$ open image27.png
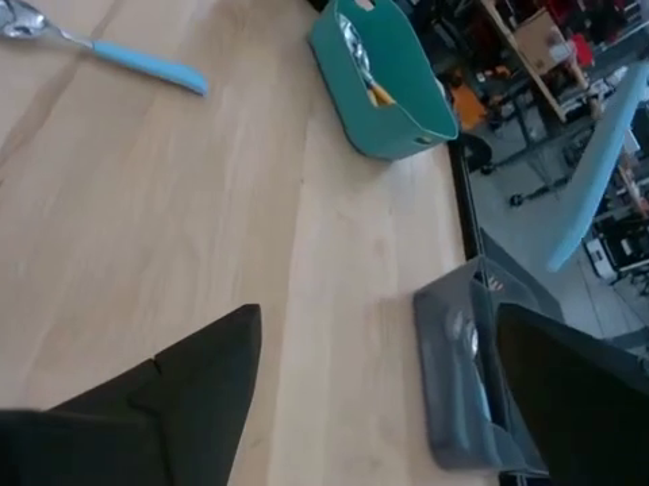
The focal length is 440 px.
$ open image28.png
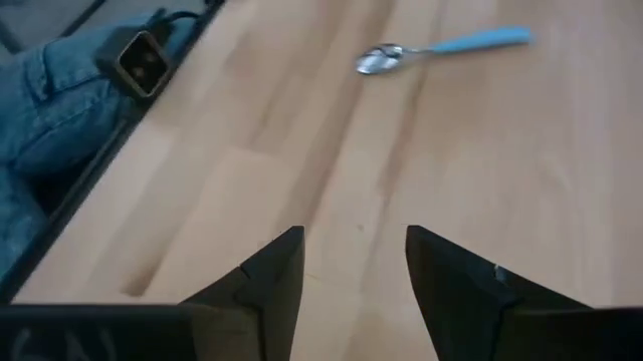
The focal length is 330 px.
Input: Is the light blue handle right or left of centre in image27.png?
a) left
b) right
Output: a)
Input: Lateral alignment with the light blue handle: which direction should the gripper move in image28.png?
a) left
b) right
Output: b)
